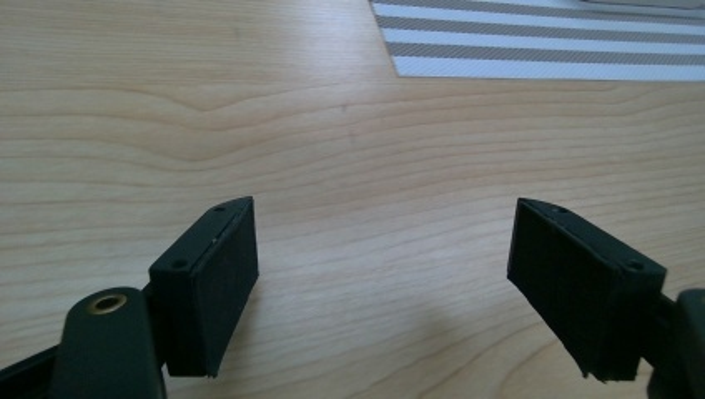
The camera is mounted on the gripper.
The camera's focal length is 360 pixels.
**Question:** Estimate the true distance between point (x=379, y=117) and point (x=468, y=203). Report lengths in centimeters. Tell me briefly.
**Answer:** Straight-line distance, point (x=379, y=117) to point (x=468, y=203): 5.2 centimeters.

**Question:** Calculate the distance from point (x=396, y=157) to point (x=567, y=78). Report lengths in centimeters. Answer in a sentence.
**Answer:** From point (x=396, y=157) to point (x=567, y=78) it is 12.4 centimeters.

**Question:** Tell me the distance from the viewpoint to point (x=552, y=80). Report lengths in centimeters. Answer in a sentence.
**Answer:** The camera is separated from point (x=552, y=80) by 19.5 centimeters.

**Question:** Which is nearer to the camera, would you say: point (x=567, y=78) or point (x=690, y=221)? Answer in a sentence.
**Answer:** Between point (x=567, y=78) and point (x=690, y=221), the one closer to the camera is point (x=690, y=221).

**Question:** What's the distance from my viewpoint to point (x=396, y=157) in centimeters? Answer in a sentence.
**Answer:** Along the camera's viewing axis, point (x=396, y=157) is 14.7 centimeters out.

